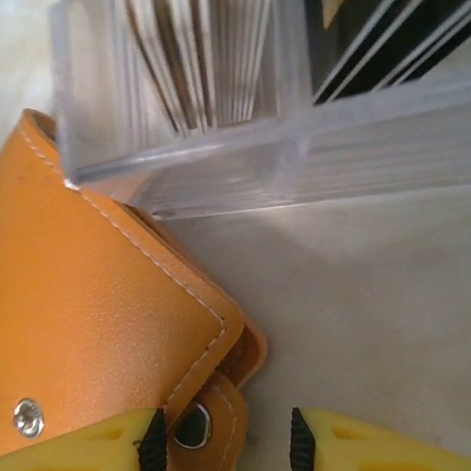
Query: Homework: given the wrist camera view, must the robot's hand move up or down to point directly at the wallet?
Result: The gripper should go up.
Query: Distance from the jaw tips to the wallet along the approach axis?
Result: About 1.4 centimeters along the axis.
